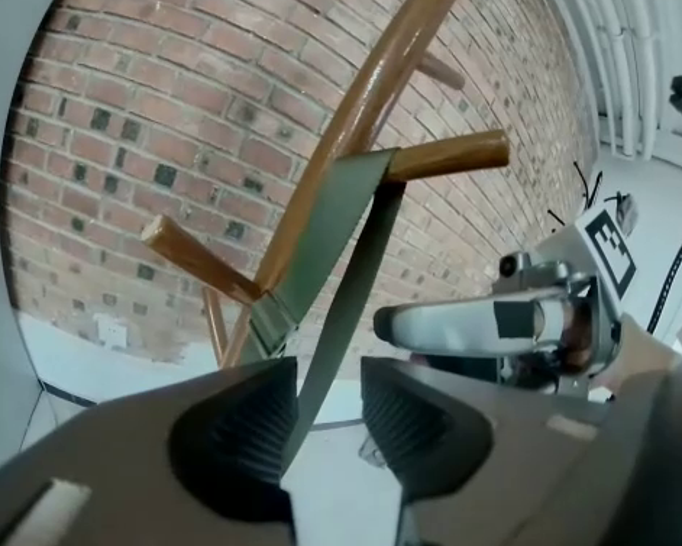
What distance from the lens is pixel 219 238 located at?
0.44 meters

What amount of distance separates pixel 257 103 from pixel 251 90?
2.8cm

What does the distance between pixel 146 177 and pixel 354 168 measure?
0.45 metres

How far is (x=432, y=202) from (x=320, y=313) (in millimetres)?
480

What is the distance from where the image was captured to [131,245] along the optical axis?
361mm

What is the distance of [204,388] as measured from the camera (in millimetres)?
58

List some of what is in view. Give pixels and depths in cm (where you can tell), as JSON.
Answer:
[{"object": "grey backpack strap", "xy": [355, 283]}, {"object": "coat rack", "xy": [371, 105], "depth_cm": 11.2}]

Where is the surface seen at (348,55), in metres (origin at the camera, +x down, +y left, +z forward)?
(-0.451, -0.021, 0.331)

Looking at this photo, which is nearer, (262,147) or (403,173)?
(403,173)

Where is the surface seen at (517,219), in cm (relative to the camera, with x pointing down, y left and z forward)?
(-23.3, -82.6, 84.7)

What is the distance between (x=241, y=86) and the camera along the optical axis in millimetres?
301

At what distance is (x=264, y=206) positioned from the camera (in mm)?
442

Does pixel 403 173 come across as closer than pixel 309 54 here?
Yes

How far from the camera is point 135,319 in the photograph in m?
0.44

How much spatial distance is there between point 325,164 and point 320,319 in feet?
1.99

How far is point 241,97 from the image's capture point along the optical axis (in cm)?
31.3

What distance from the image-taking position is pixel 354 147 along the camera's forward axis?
0.390ft

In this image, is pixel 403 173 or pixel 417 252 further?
pixel 417 252
